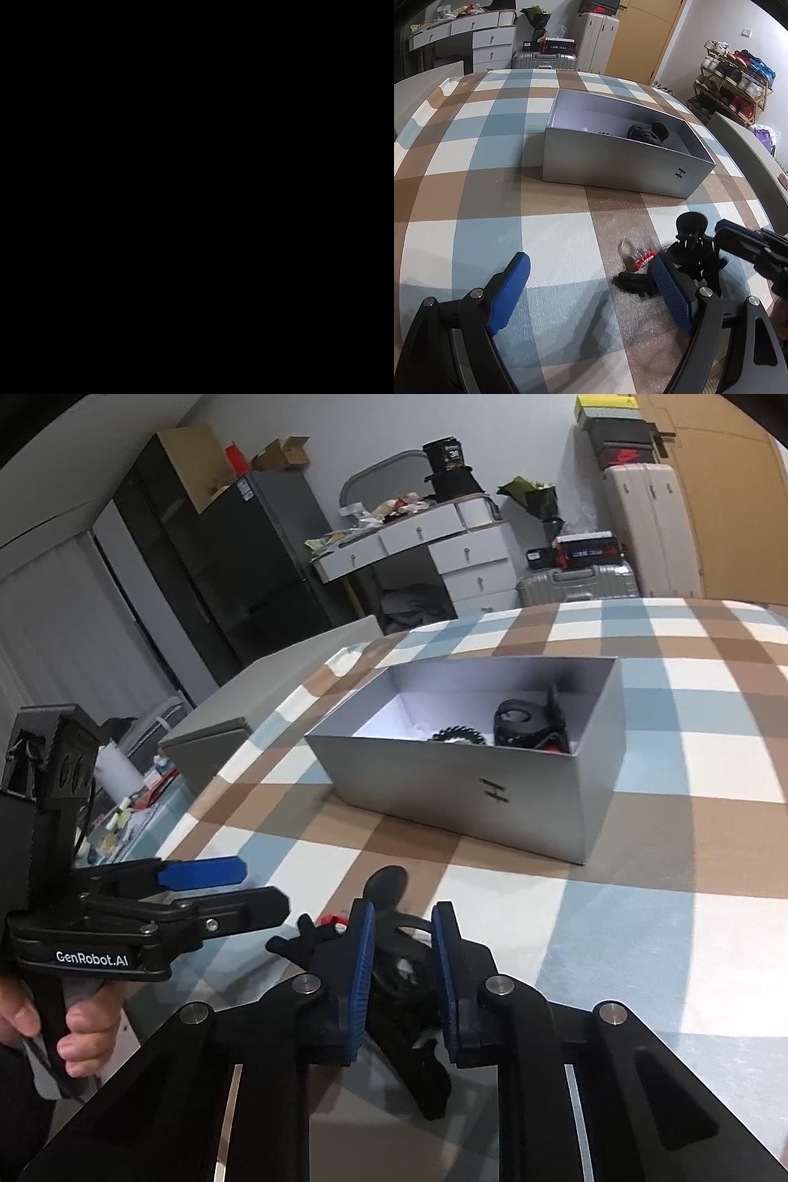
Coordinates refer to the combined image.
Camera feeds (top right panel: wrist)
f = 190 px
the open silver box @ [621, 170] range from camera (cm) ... 17.8
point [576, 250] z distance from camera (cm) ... 15.1
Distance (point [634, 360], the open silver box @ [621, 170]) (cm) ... 17.2
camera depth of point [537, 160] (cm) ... 20.4
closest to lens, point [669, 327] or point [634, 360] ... point [634, 360]
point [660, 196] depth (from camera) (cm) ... 21.4
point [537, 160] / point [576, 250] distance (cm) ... 11.2
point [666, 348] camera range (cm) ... 10.9
